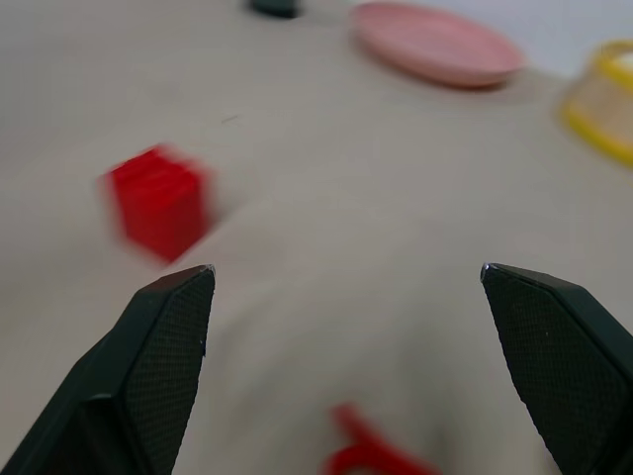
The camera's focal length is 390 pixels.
The depth at the spot at pixel [519, 374] is 0.083 m.
The spot at pixel [166, 459] sits 0.069 m from the camera.
In terms of distance to the camera, between the spot at pixel [443, 87] and the spot at pixel [125, 184] the larger belongs to the spot at pixel [443, 87].
Along the camera's viewing axis, the spot at pixel [174, 427] is 0.072 m out.
Measured from the camera, the spot at pixel [145, 175] is 0.162 m away.
The camera is separated from the spot at pixel [147, 231] by 0.168 m.
